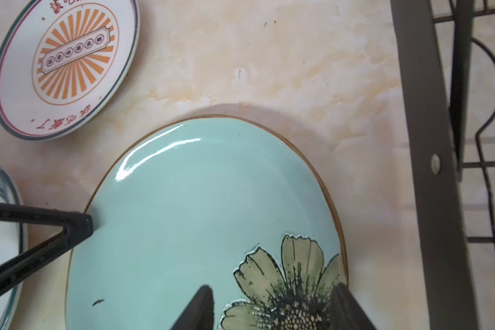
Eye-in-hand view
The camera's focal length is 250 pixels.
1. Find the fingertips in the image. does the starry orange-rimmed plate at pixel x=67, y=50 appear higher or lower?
higher
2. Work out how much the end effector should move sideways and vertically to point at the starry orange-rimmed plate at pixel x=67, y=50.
left: 21.2 cm, then up: 6.4 cm
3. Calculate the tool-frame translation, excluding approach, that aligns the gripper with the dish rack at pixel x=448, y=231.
right: 7.0 cm, then up: 2.1 cm
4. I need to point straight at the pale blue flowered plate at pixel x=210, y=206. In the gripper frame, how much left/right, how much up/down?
left: 4.1 cm, then down: 2.6 cm
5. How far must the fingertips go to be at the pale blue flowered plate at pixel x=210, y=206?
about 10.1 cm
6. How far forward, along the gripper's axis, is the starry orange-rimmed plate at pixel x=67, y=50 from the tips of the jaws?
about 22.6 cm
